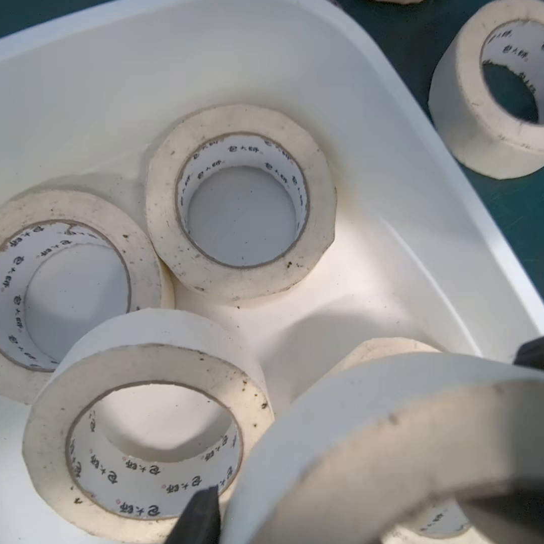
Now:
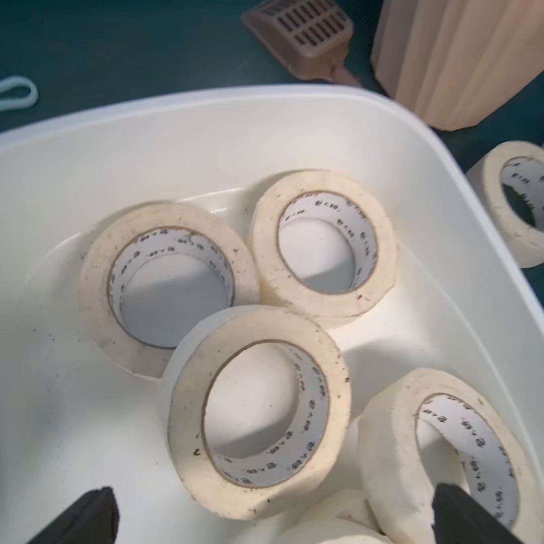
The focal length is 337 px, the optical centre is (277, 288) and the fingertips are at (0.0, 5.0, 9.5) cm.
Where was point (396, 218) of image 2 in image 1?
[332, 149]
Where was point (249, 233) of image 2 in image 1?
[144, 208]
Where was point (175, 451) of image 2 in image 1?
[52, 502]
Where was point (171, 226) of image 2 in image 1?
[43, 221]
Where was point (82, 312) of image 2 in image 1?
out of view
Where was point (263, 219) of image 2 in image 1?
[156, 187]
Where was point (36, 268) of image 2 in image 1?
out of view
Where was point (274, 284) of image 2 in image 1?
[179, 270]
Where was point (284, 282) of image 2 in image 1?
[191, 265]
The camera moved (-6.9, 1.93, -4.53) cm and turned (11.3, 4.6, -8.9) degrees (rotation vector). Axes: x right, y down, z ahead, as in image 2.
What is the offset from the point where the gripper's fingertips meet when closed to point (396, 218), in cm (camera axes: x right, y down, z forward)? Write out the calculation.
Match in image 1: (332, 149)
Lens distortion: small
With the camera's turn undone = (332, 149) rotated by (-11.3, -4.6, 8.9) degrees = (317, 230)
Shift in x = 317 - 396 = -79 px
Pixels from centre = 317 - 277 = 40 px
Depth = (focal length × move right - pixels from centre × move ahead) / shift = (337 × (-6.9) - 40 × (-4.53)) / (-79) = (-2325.3 - (-181.2)) / (-79) = -2144.1 / (-79) = 27.1 cm
Right of the camera ≈ 9.6 cm
Down from the camera ≈ -5.3 cm
Offset = (right, down, depth) - fingertips = (9.6, -5.3, 27.1) - (0.0, 5.0, 9.5) = (9.6, -10.3, 17.6) cm
Would closing now pinch that exact spot? no
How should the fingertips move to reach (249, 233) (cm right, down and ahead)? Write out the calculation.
Match in image 1: (144, 208)
Lens distortion: small
With the camera's turn undone = (144, 208) rotated by (-11.3, -4.6, 8.9) degrees = (126, 253)
Shift in x = 126 - 249 = -123 px
Pixels from centre = 126 - 277 = -151 px
Depth = (focal length × move right - pixels from centre × move ahead) / shift = (337 × (-6.9) - (-151) × (-4.53)) / (-123) = (-2325.3 - 684.03) / (-123) = -3009.33 / (-123) = 24.5 cm
Right of the camera ≈ -2.0 cm
Down from the camera ≈ -3.7 cm
Offset = (right, down, depth) - fingertips = (-2.0, -3.7, 24.5) - (0.0, 5.0, 9.5) = (-2.0, -8.7, 15.0) cm
Would closing now pinch that exact spot? no
